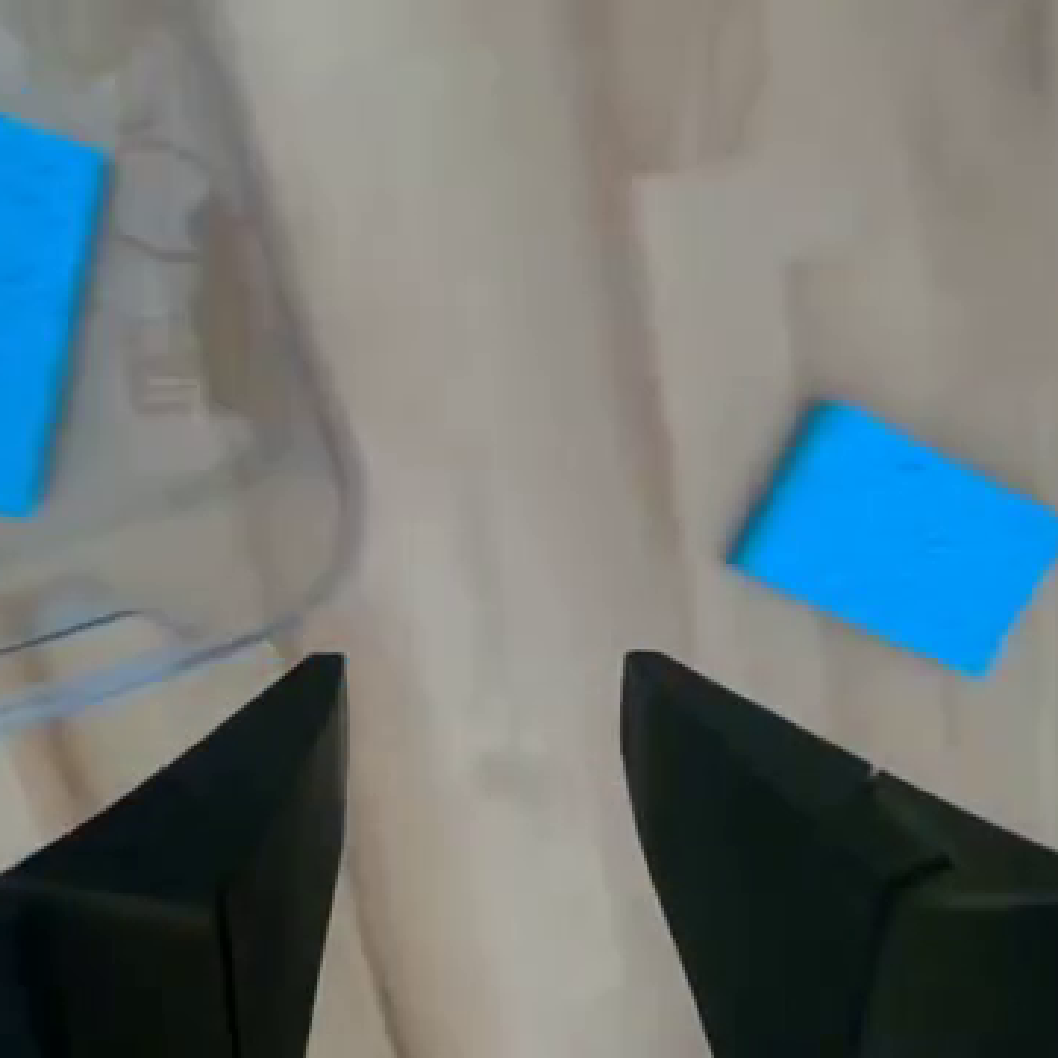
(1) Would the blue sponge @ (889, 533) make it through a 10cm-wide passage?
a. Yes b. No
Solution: a
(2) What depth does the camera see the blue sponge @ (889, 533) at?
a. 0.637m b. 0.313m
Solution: b
